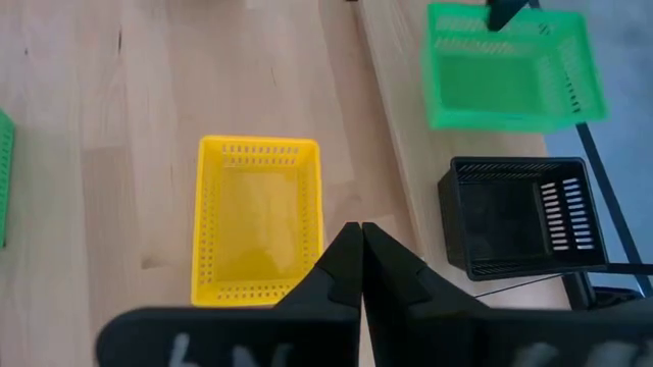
the black basket at x=515, y=215 depth from viewpoint: 38.1 centimetres
closer to camera (the green basket at x=510, y=65 vs the point at x=596, y=152): the green basket at x=510, y=65
the point at x=270, y=305 camera depth: 29.5 centimetres
